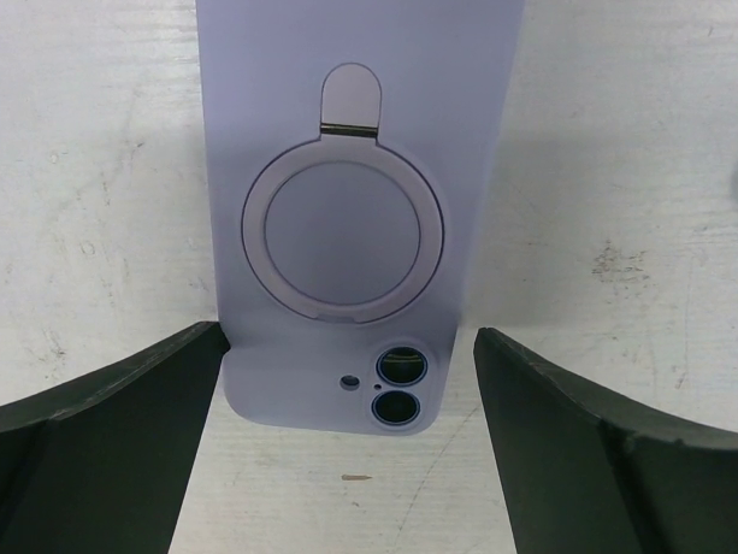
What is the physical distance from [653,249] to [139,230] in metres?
0.16

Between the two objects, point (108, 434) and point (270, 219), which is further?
point (270, 219)

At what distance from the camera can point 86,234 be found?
0.487 feet

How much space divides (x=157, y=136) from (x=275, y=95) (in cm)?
4.0

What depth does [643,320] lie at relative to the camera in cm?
15.6

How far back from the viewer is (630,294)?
0.499 feet

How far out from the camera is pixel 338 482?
19.8 cm

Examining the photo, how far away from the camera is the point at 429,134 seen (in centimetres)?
12.3

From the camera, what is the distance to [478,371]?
14.6 centimetres

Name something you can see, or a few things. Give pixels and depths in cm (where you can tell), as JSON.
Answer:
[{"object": "lavender silicone phone case", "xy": [360, 119], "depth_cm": 12.1}, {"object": "round ring stand", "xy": [343, 235]}, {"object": "white table", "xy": [88, 165], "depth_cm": 13.8}]

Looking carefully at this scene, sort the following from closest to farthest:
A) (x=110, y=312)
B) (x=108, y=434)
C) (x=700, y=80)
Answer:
(x=108, y=434)
(x=700, y=80)
(x=110, y=312)

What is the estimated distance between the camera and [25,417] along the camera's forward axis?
0.07m

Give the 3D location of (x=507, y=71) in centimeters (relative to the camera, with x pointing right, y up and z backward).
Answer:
(3.4, 5.0, -11.5)

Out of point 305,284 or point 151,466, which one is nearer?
point 151,466

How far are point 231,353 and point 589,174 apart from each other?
0.12 metres

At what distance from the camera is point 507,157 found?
0.13 m

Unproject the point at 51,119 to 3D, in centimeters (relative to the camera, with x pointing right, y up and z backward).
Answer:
(-9.0, 4.5, -13.2)

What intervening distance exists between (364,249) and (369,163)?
0.03m
